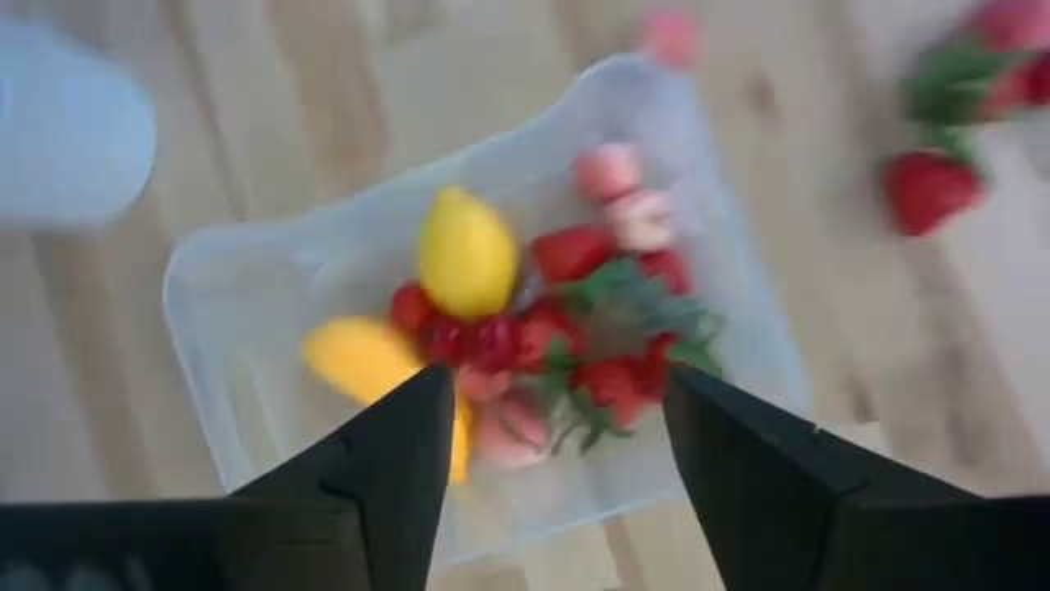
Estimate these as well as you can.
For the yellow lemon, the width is 41 millimetres.
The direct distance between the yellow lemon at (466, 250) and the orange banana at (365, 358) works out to 65 millimetres.
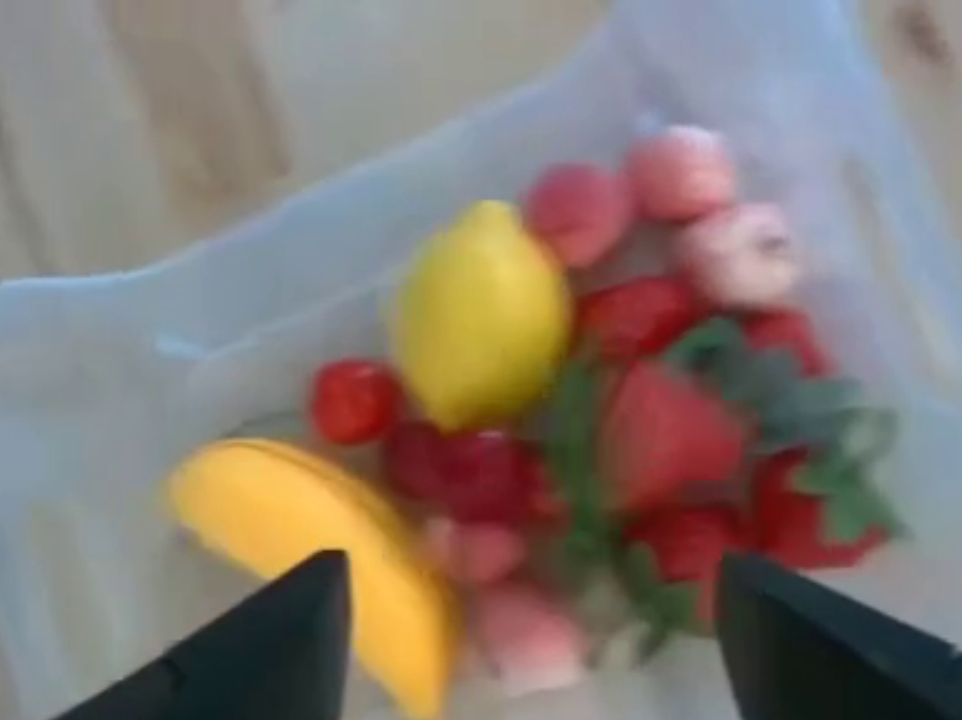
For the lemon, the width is 47 millimetres.
